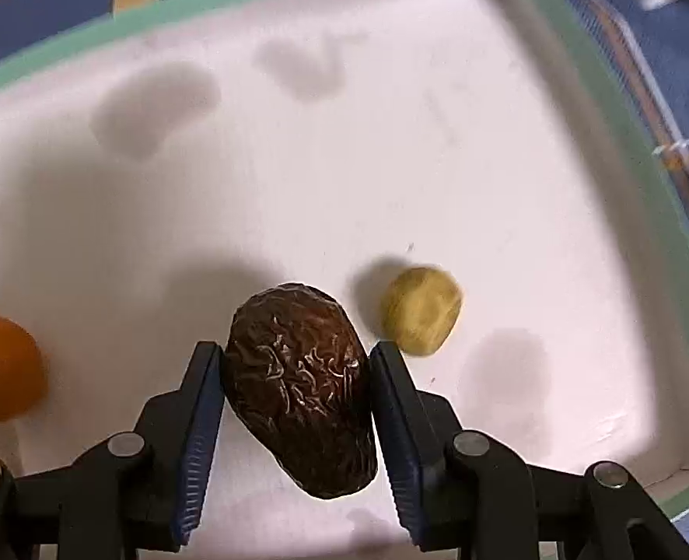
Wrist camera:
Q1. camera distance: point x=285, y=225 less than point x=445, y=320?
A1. No

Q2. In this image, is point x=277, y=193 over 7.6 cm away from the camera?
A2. Yes

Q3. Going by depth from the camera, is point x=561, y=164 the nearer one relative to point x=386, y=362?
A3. No

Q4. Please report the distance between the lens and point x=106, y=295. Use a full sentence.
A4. Relative to the camera, point x=106, y=295 sits at a depth of 16.0 cm.

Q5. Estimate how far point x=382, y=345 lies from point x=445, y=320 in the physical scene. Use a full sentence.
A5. A string stretched from point x=445, y=320 to point x=382, y=345 would measure 2.9 cm.

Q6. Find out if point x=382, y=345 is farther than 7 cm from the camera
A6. Yes

